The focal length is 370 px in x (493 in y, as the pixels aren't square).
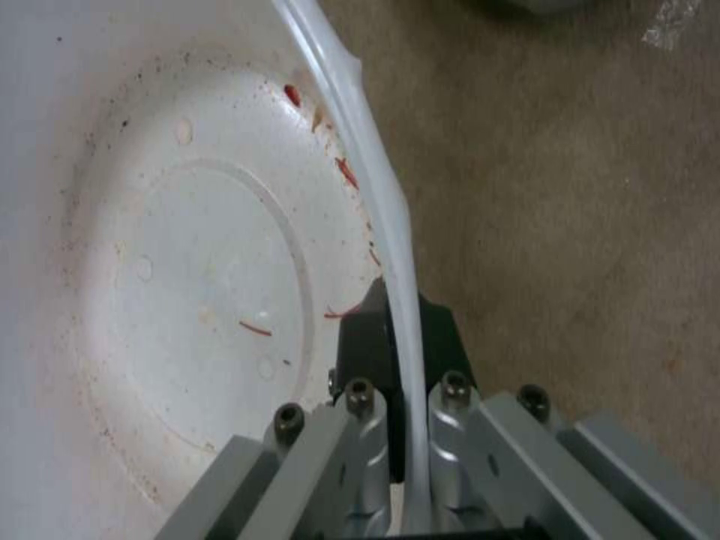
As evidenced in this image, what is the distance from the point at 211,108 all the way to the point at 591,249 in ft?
2.168

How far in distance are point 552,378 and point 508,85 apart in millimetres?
415

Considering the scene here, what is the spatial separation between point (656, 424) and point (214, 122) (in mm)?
817

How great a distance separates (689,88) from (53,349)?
2.617ft

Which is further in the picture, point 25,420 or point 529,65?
point 529,65

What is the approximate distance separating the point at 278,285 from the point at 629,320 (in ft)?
2.256

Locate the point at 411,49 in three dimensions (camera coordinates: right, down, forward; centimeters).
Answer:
(9.5, -31.3, 68.9)

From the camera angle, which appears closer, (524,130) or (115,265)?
(115,265)

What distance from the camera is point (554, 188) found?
25.12 inches

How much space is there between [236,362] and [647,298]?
27.74 inches

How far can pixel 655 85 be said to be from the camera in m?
0.568

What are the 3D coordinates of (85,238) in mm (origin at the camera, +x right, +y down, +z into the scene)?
(-148, -13, 195)

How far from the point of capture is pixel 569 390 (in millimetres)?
691

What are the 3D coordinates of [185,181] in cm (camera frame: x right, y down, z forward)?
(-9.0, -3.4, 18.6)

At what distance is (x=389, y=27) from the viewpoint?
0.698 meters

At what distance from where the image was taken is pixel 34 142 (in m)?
0.174

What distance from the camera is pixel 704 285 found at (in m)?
0.596

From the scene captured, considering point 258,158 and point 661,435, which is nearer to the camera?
point 258,158

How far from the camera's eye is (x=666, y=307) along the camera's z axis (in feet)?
2.022

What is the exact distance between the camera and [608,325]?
0.648 m

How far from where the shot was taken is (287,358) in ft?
0.602
